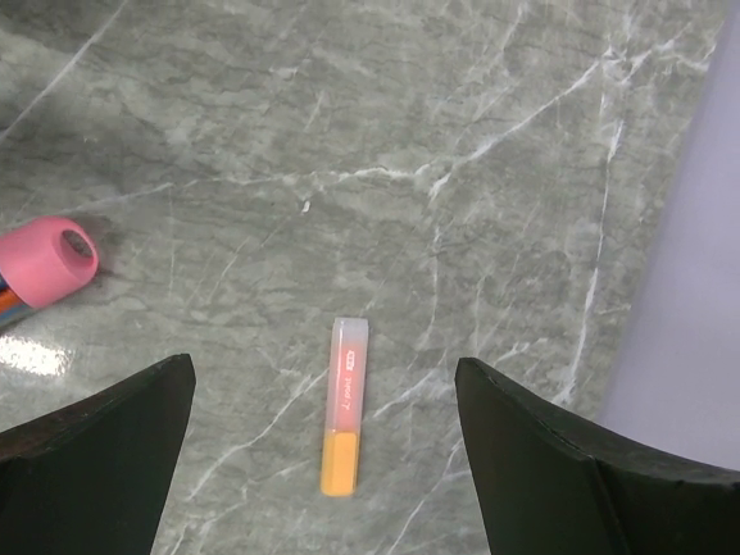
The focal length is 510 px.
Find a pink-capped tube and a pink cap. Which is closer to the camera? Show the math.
Pink-capped tube: pixel (350, 332), depth ≈ 32.3 cm
Pink cap: pixel (40, 265), depth ≈ 25.8 cm
Compare the depths: 25.8 < 32.3
Answer: pink cap
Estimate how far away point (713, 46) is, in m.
0.381
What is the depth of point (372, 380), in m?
0.341
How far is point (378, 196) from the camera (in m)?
0.332
